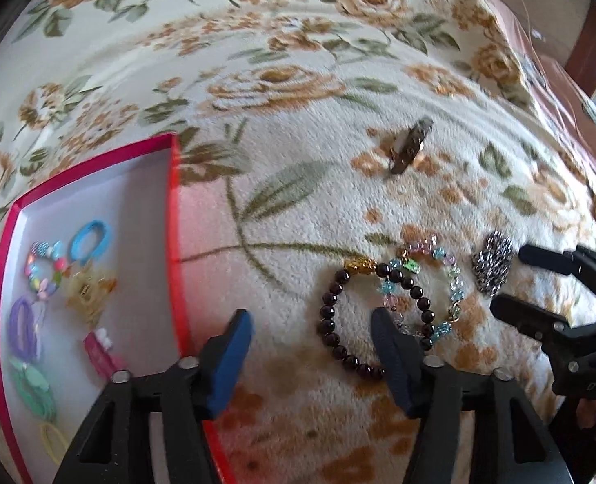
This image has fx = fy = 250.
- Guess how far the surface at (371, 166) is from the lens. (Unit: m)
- around 0.189 m
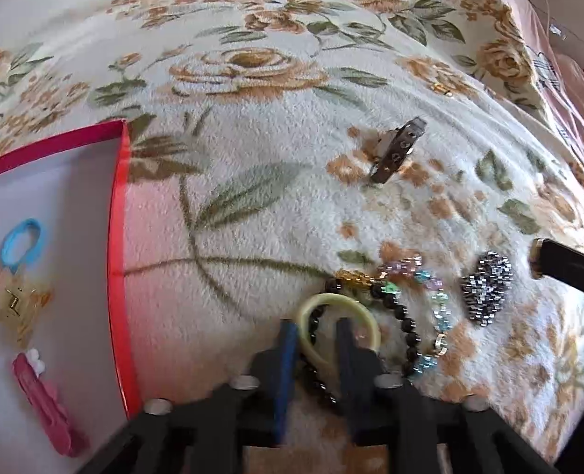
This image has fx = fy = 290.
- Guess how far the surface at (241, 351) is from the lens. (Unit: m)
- around 0.123 m
